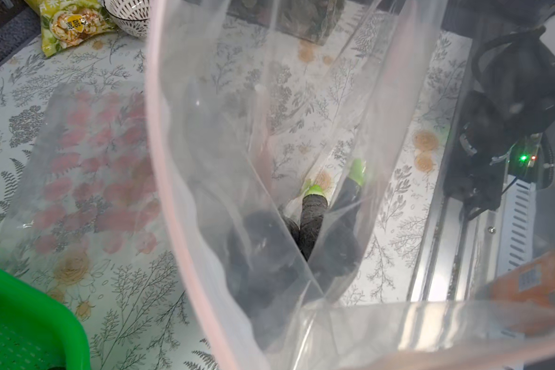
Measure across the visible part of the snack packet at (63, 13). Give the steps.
True size ≈ 9.4 cm
Opposite edges: (41, 22), (97, 0)
Size in the image = sqrt((97 - 41)^2 + (22 - 0)^2) = 60 px
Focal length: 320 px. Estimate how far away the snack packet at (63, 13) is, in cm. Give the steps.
Depth = focal length * true size / size in the image = 320 * 9.4 / 60 = 50.1 cm
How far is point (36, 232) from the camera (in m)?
0.40
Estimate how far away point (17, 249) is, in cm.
38.6
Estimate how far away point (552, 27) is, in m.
0.35
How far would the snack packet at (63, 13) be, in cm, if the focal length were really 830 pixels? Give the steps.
Depth = focal length * true size / size in the image = 830 * 9.4 / 60 = 130.0 cm
